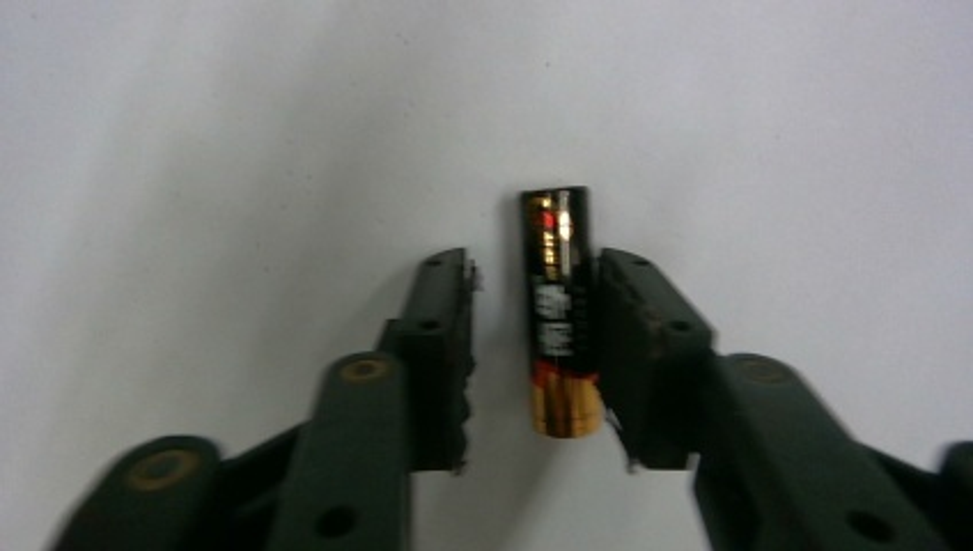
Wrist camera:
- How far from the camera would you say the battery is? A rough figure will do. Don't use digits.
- Ten centimetres
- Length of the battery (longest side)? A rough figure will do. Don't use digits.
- Five centimetres
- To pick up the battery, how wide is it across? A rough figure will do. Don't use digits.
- One centimetre
